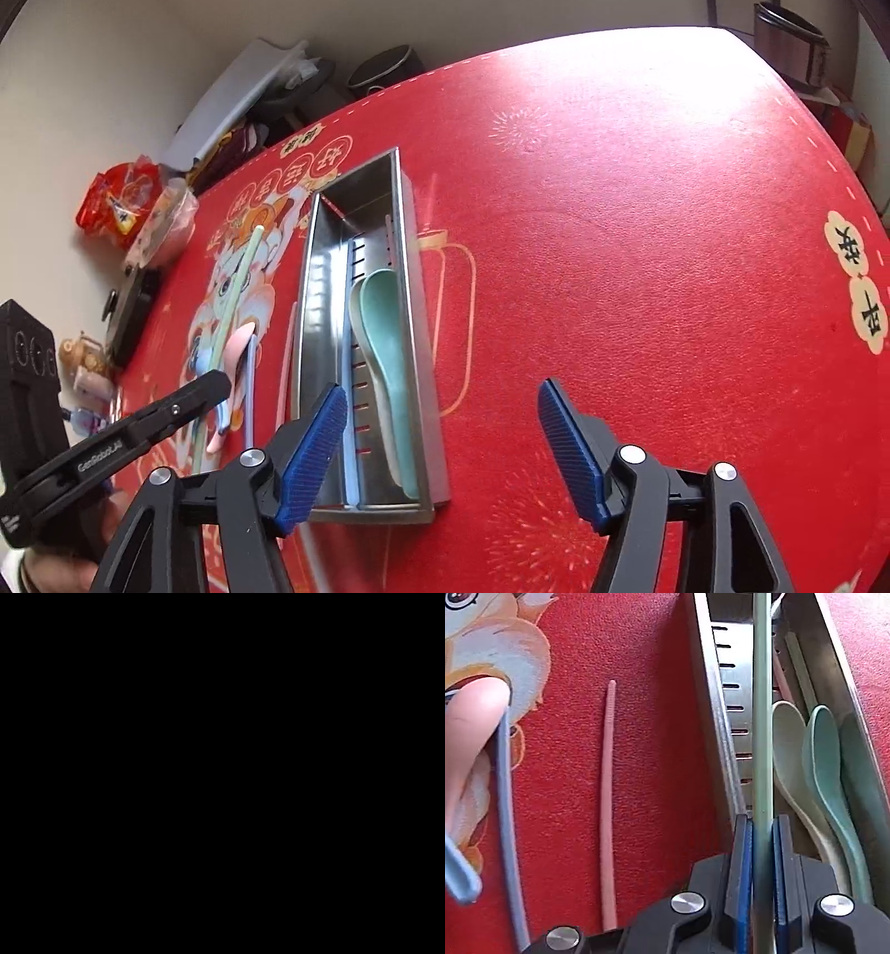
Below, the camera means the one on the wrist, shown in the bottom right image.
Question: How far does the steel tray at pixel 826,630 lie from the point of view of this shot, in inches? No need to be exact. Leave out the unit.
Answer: 9

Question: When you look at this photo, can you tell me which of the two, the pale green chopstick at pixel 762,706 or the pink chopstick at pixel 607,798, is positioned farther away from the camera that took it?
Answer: pink chopstick

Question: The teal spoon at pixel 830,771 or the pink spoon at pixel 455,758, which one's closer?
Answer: pink spoon

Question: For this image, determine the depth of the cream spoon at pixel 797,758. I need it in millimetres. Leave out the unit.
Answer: 216

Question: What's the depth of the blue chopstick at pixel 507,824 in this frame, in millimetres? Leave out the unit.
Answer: 190

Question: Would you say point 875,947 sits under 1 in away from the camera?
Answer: no

